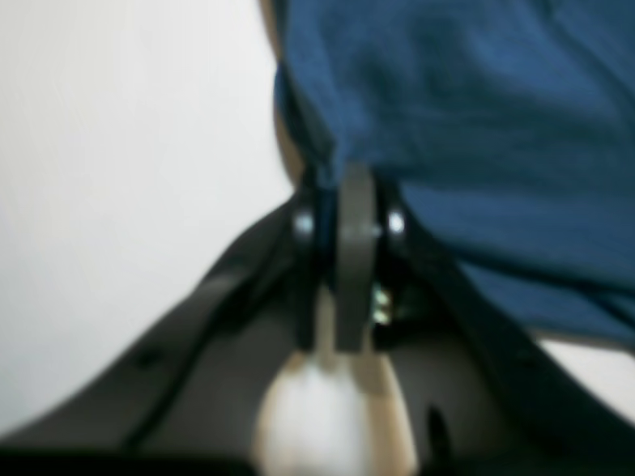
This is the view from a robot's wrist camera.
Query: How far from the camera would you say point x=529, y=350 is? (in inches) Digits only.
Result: 2.6
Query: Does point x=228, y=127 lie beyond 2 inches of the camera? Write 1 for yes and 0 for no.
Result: 1
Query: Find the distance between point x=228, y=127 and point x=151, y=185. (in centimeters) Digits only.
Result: 2.5
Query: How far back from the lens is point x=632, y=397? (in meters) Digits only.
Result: 0.127
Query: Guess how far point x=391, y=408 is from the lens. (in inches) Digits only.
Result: 4.9
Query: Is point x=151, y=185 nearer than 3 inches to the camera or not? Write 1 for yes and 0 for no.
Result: 0
